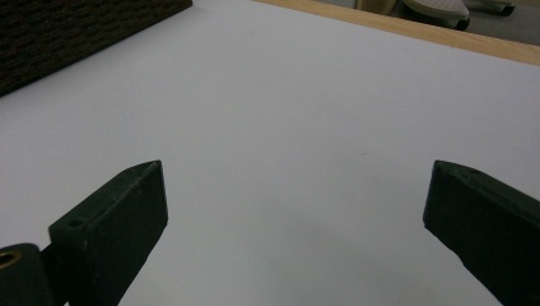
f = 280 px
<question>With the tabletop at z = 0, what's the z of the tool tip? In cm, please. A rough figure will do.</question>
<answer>~10 cm</answer>
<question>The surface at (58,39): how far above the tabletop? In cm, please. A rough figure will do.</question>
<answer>~4 cm</answer>
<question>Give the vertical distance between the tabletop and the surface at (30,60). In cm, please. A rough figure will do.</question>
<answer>~3 cm</answer>
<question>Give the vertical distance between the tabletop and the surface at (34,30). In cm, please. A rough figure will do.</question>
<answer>~5 cm</answer>
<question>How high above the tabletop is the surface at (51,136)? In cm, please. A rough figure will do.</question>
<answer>~0 cm</answer>
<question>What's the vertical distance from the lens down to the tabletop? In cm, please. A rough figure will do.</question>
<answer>~19 cm</answer>
